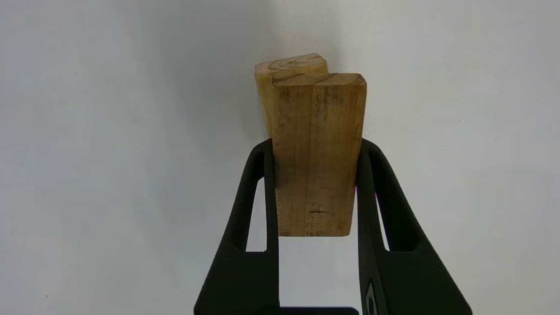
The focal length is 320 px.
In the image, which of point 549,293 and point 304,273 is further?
point 549,293

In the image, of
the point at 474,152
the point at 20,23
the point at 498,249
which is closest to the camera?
the point at 20,23

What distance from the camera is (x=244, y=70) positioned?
0.182 metres

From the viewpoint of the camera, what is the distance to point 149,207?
0.207 m

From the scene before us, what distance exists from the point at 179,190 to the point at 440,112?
0.173 m

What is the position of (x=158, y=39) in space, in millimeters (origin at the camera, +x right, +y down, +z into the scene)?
(-64, -63, 172)

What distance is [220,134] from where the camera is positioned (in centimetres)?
19.4

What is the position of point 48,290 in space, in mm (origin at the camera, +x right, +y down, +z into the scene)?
(-162, 93, 222)

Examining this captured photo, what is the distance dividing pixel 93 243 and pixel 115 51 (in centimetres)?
12.6

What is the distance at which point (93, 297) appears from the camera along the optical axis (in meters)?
0.228

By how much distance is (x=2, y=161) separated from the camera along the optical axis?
0.614ft

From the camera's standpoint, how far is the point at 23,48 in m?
0.167

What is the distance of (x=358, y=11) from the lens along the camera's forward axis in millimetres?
177

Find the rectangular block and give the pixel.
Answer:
[313, 152]

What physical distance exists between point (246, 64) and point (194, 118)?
44mm

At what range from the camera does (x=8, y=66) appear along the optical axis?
0.169 m

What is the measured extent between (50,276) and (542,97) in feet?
1.145

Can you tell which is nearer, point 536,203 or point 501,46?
point 501,46
